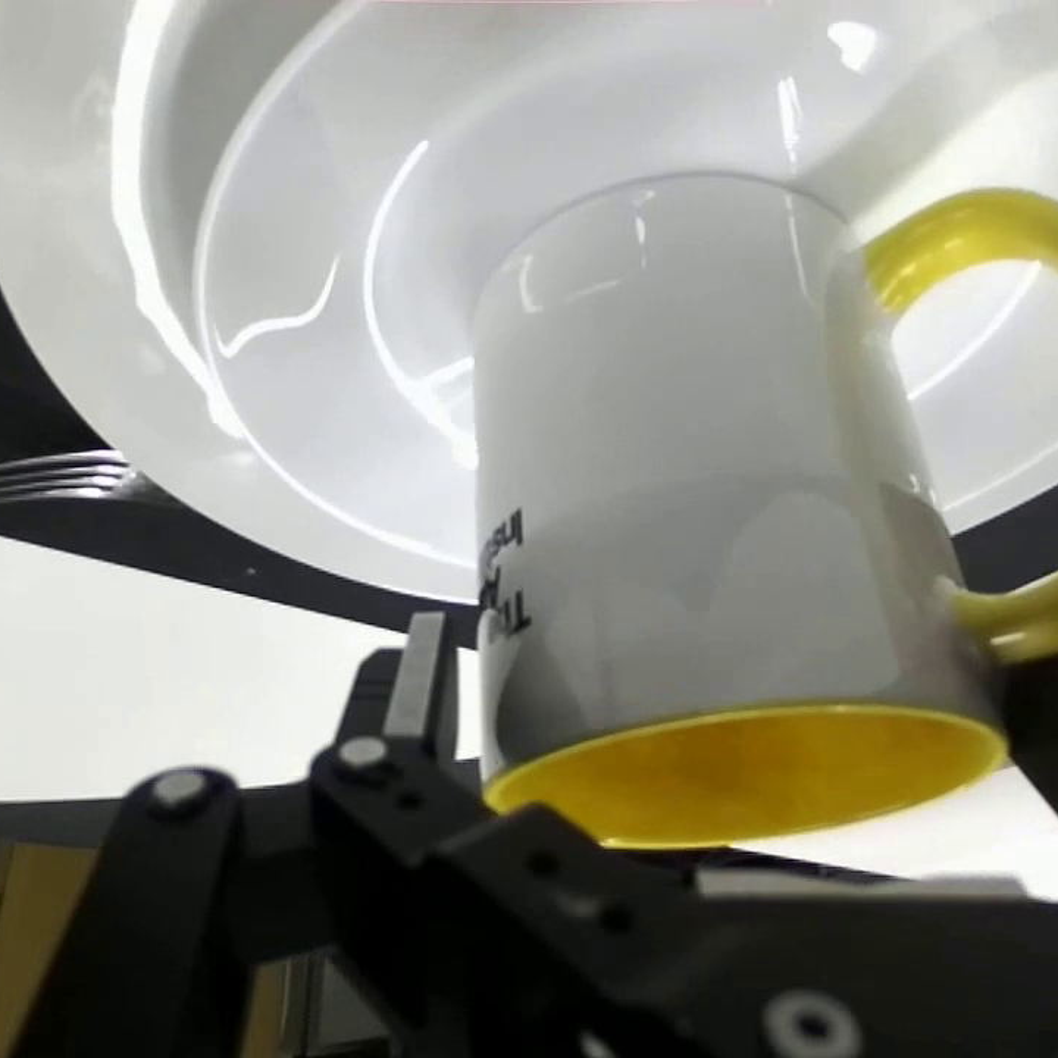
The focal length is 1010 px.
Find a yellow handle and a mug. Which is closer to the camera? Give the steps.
Yellow handle: at (986, 225), depth ≈ 16.3 cm
Mug: at (744, 648), depth ≈ 13.6 cm
Comparison: 13.6 < 16.3
Answer: mug
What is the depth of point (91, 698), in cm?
41.4
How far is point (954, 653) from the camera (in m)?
0.143
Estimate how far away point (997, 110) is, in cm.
16.4
